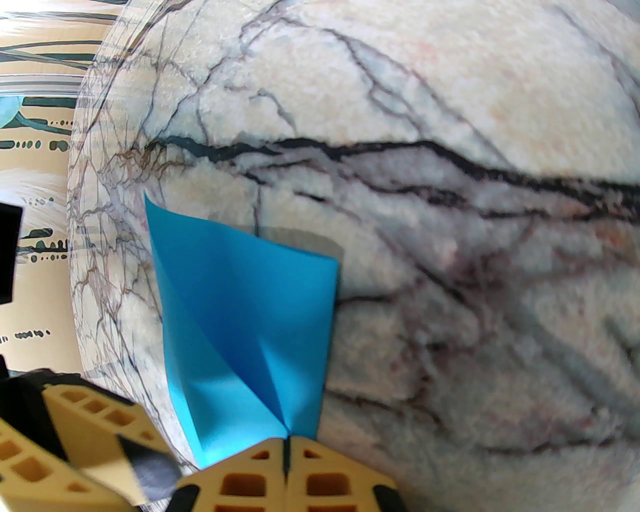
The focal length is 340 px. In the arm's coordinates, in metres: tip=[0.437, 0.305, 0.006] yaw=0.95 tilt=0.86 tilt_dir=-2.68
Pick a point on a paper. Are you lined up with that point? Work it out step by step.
Paper: at (247, 304)
Going straight down, the gripper lands at: (297, 425)
Gap right in the picture: about -0.019 m
Gap up in the picture: about 0.035 m
Picture right, in the arm's axes = (cos(yaw), sin(yaw)) = (cos(0.95), sin(0.95)) = (0.582, 0.813)
Picture up, in the arm's axes = (-sin(yaw), cos(yaw)) = (-0.813, 0.582)
Move = gap right * picture right + gap up * picture up = -0.019 * (0.582, 0.813) + 0.035 * (-0.813, 0.582) = (-0.040, 0.005) m
Target = tip + move = (0.437, 0.305) + (-0.040, 0.005) = (0.397, 0.310) m
Length of the move = sqrt((-0.040)^2 + 0.005^2) = 0.040 m
Lined up (within 0.02 m)? 0.040 >= 0.02, so no
